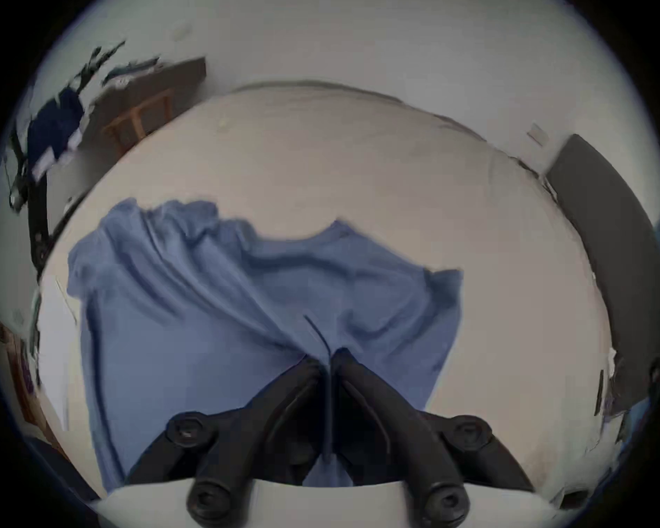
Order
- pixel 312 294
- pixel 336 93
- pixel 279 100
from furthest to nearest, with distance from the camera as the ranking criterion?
pixel 336 93
pixel 279 100
pixel 312 294

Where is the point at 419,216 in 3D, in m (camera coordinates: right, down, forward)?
(0.137, -0.073, 0.278)

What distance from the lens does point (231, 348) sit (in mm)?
154

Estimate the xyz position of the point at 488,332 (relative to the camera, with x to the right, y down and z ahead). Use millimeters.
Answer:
(199, 86, 188)

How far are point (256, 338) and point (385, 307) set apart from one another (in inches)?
4.98

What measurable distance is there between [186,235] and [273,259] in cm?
12.3

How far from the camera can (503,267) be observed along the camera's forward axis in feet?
0.81

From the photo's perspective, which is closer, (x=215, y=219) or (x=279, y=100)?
(x=215, y=219)

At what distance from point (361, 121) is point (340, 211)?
1.395ft

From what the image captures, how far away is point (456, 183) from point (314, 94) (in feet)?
2.38

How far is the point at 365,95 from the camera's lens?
75.4 cm

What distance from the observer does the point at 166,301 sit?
16.5cm

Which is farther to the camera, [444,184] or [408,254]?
[444,184]

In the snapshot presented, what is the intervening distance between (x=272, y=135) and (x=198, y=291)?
15.00 inches

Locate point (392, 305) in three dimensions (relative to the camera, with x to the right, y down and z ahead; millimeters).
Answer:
(63, 41, 190)

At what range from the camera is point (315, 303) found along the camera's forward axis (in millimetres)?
185

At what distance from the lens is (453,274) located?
0.23 metres

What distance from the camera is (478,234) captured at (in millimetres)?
280

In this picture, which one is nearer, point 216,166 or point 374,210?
point 374,210

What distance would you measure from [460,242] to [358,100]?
0.80 m

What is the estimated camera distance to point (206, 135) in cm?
38.9

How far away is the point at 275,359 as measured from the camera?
0.16m

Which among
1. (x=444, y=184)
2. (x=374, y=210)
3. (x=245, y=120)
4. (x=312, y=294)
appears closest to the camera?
(x=312, y=294)
